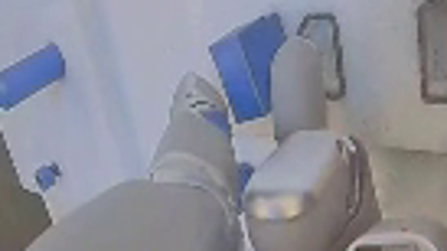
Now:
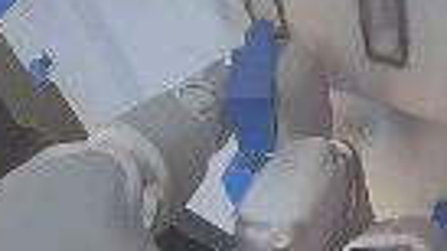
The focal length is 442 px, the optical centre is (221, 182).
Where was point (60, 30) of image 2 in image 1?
[82, 127]
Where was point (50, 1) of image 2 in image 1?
[80, 92]
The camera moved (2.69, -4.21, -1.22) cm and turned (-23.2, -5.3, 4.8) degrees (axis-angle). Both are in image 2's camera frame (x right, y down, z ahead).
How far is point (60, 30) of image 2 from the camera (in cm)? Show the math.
In image 1: (82, 127)
Lens distortion: too large to triangulate
Estimated depth ≈ 22.5 cm
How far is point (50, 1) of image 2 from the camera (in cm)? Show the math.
In image 1: (80, 92)
Lens distortion: too large to triangulate
Estimated depth ≈ 20.7 cm
